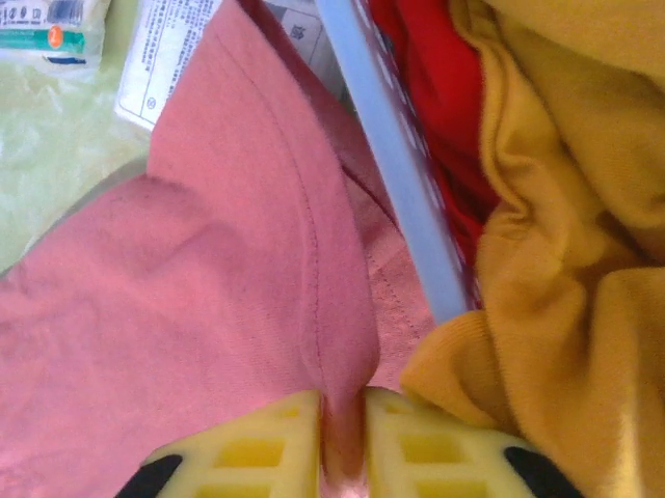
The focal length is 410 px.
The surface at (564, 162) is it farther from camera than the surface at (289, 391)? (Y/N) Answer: N
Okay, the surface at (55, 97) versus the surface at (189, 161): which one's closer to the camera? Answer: surface at (189, 161)
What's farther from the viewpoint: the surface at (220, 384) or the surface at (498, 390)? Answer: surface at (220, 384)
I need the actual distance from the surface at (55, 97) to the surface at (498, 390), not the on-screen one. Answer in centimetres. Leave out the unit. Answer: 25.2
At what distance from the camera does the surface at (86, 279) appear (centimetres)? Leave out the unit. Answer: 20.2
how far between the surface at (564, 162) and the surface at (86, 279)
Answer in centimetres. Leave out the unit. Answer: 21.2
